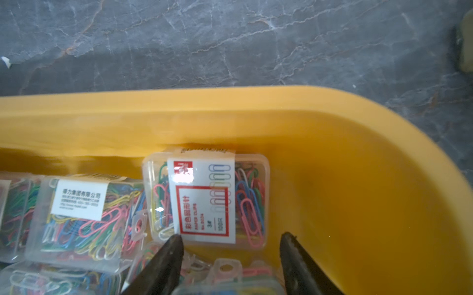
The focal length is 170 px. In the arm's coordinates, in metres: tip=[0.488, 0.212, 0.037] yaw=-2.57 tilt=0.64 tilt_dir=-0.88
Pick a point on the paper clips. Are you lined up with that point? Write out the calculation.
Paper clips: at (204, 199)
Spot straight below the gripper: (232, 241)
Offset right in the picture ~ -0.016 m
Offset up in the picture ~ 0.022 m
Picture right, in the arm's axes = (cos(yaw), sin(yaw)) = (cos(-2.57), sin(-2.57)) = (-0.841, -0.541)
Picture up, in the arm's axes = (-sin(yaw), cos(yaw)) = (0.541, -0.841)
Move = offset right * picture right + offset up * picture up = -0.016 * (-0.841, -0.541) + 0.022 * (0.541, -0.841) = (0.025, -0.010) m
Target = tip + move = (0.488, 0.212) + (0.025, -0.010) = (0.513, 0.202) m
Length of the move = sqrt(0.025**2 + (-0.010)**2) = 0.027 m
Lined up (within 0.02 m)? 0.027 >= 0.02, so no
